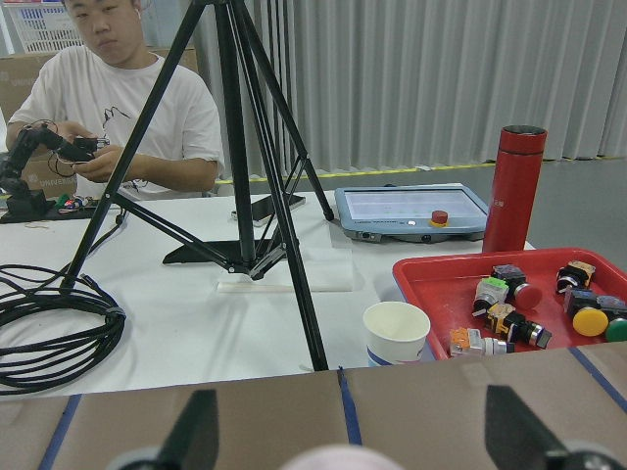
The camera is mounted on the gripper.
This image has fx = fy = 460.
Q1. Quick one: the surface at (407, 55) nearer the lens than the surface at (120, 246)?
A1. no

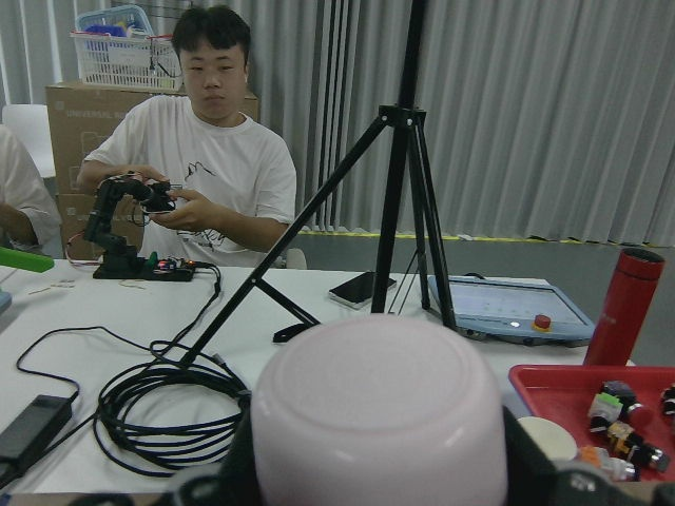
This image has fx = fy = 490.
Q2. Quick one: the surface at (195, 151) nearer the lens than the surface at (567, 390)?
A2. no

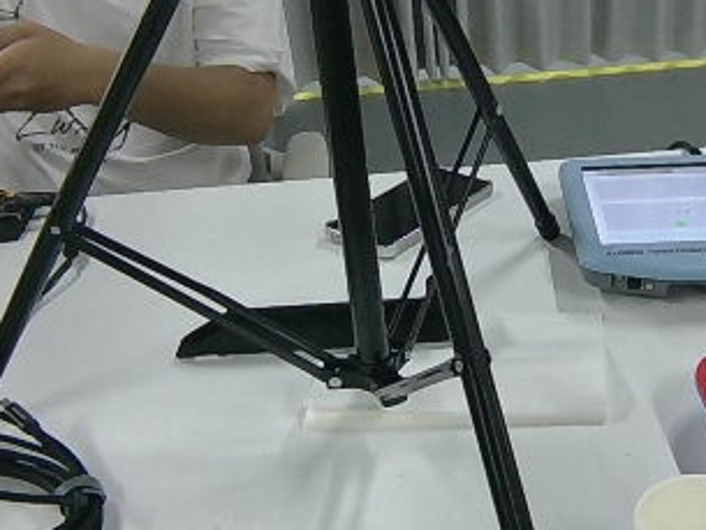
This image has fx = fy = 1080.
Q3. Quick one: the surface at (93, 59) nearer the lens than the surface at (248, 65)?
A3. yes

